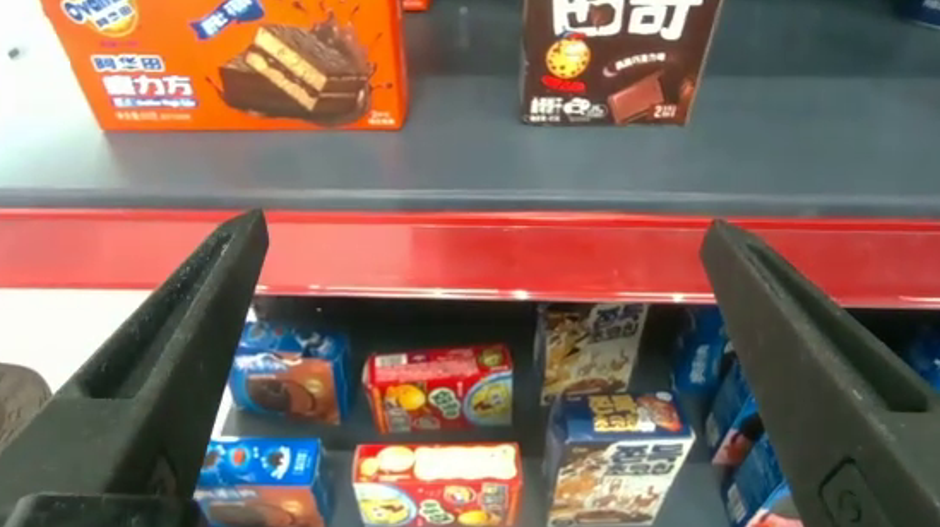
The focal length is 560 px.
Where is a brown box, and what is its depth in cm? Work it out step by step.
Position in the image: (620, 5)
Edge pixels: (524, 38), (709, 38)
Span in the image = 709 − 524 = 185 px
Actual span ≈ 9.1 cm
Distance from the camera = focal length × actual span ÷ span in the image = 560 × 9.1 ÷ 185 = 27.5 cm
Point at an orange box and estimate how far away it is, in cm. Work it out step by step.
Position in the image: (221, 40)
Edge pixels: (62, 41), (401, 41)
Span in the image = 401 − 62 = 339 px
Actual span ≈ 17.7 cm
Distance from the camera = focal length × actual span ÷ span in the image = 560 × 17.7 ÷ 339 = 29.2 cm
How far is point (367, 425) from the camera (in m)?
0.641
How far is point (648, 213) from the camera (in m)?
0.256
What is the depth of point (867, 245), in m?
0.252
